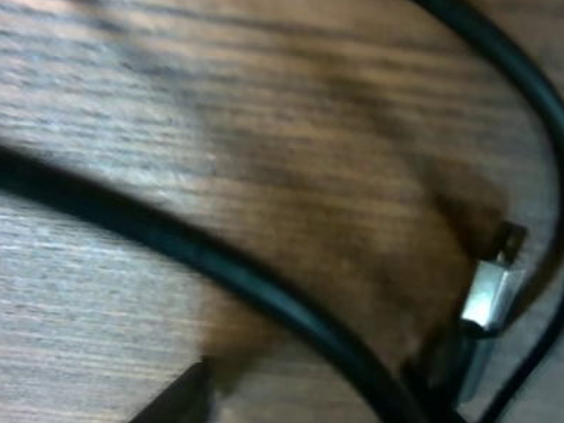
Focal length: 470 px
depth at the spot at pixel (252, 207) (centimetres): 7
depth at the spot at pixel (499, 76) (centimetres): 6
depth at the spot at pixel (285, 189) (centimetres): 7
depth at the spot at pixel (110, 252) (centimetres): 8
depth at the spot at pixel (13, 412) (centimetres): 11
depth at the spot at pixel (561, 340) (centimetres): 8
